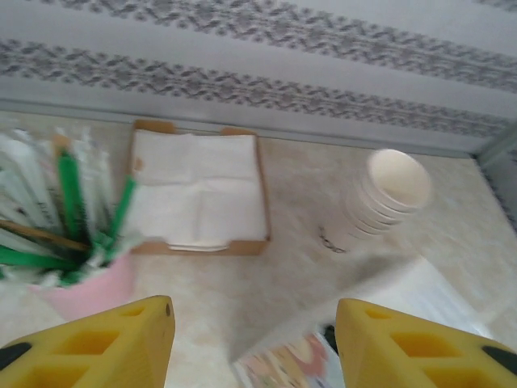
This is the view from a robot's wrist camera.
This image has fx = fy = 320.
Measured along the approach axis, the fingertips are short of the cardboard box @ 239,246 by 32cm.
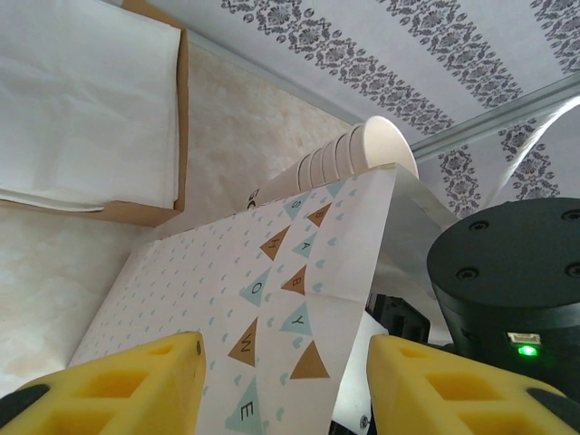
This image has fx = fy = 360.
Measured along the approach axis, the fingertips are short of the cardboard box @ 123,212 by 21cm.
